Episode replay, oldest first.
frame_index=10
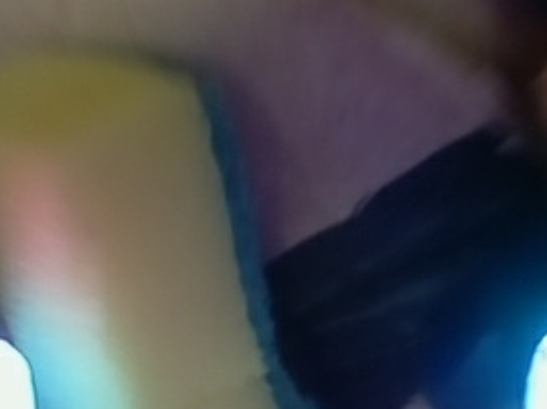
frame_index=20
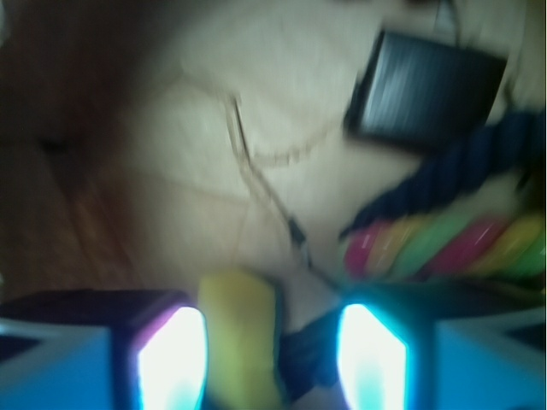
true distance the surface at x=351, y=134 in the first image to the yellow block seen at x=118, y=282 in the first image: 0.037 meters
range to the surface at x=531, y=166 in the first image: 0.092 meters
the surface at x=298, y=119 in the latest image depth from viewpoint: 0.128 meters
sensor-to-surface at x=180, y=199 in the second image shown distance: 0.148 meters
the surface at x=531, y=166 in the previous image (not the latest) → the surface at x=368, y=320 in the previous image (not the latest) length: 0.031 meters
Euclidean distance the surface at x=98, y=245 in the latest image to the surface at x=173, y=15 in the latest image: 0.126 meters
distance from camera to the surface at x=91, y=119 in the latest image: 0.146 meters
